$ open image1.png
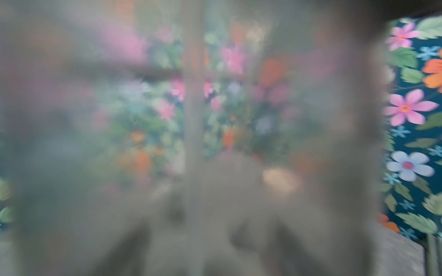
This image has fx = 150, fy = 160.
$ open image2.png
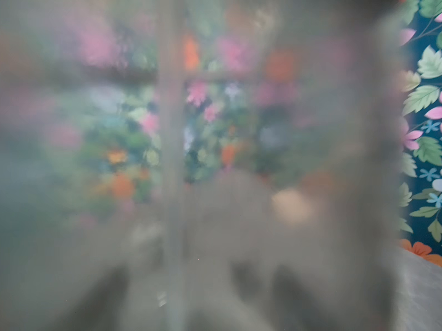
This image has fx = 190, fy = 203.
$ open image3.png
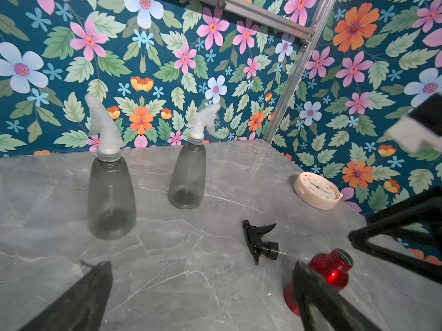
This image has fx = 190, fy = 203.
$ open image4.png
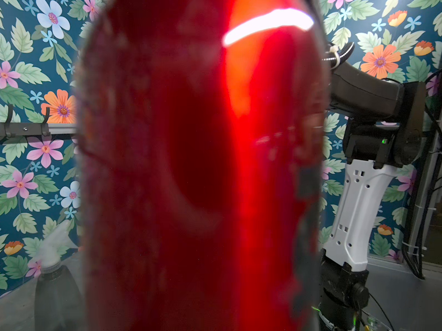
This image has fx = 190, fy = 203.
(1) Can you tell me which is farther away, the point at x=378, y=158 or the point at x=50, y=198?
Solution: The point at x=50, y=198
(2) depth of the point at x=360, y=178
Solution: Approximately 14.1 inches
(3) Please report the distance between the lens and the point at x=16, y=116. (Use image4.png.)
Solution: Approximately 16.5 inches
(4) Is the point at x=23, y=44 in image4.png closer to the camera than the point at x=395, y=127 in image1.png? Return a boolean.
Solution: True
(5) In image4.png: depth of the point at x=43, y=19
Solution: Approximately 17.2 inches
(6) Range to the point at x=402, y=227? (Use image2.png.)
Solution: Approximately 22.5 inches
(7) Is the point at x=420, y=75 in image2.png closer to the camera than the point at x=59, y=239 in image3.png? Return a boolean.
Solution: False
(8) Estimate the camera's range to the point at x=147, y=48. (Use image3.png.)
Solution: Approximately 18.0 inches
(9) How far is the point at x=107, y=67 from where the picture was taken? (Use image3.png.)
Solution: Approximately 17.1 inches
